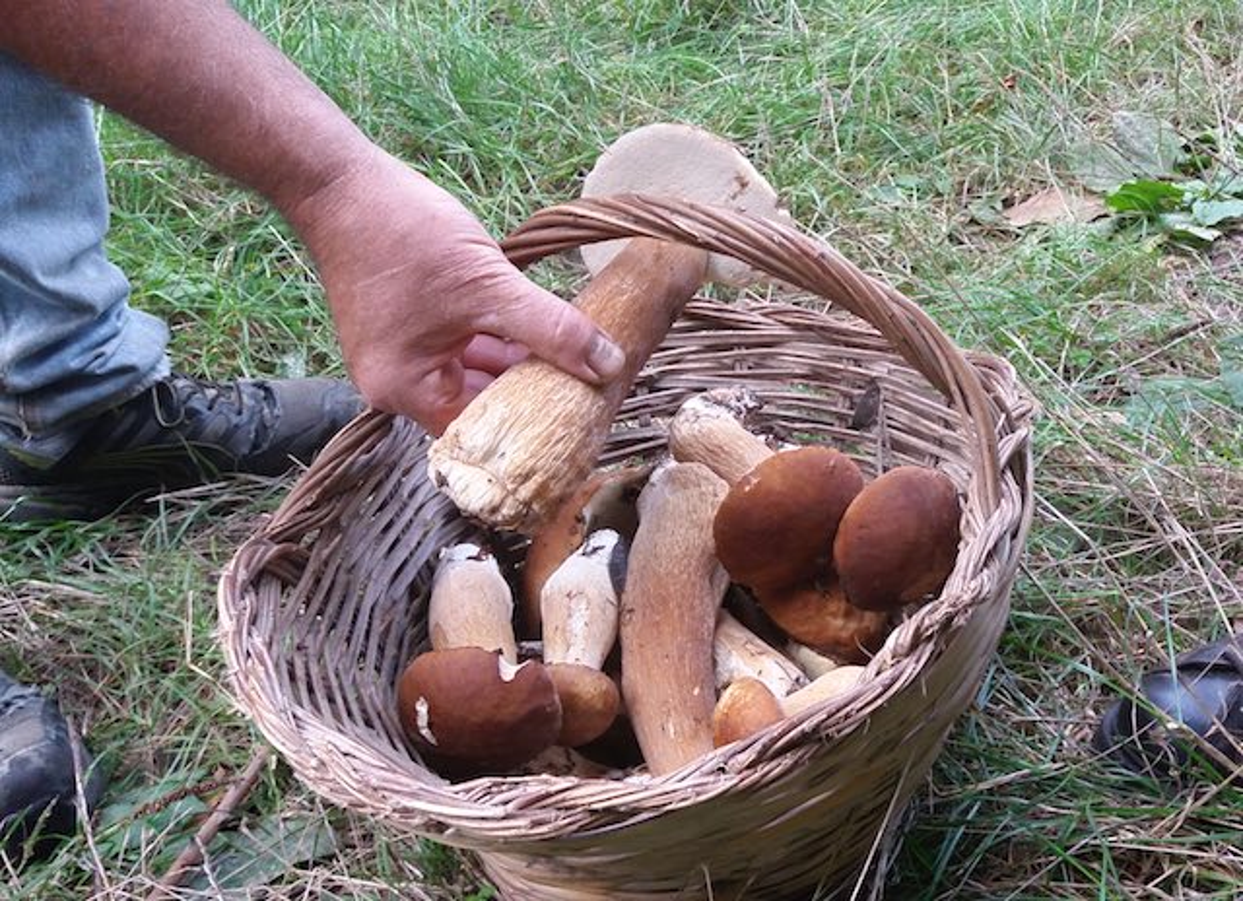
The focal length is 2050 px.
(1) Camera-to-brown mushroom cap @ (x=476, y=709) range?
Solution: 98.3 cm
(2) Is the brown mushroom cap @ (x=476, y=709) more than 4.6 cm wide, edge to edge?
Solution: yes
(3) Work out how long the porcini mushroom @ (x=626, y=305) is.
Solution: 22.7 cm
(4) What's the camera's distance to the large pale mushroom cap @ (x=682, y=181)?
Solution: 115.1 cm
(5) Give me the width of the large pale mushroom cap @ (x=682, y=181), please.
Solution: 11.0 cm
